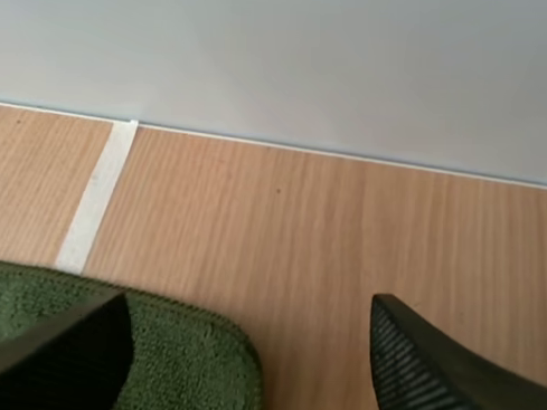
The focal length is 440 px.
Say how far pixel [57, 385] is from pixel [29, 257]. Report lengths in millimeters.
roughly 108 millimeters
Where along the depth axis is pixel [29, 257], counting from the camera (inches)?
roughly 6.9 inches
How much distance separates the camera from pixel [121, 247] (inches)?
roughly 6.8 inches
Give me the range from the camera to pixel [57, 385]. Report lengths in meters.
roughly 0.084 meters
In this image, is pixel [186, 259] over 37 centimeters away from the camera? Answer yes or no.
no
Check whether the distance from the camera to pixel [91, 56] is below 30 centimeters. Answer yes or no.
yes
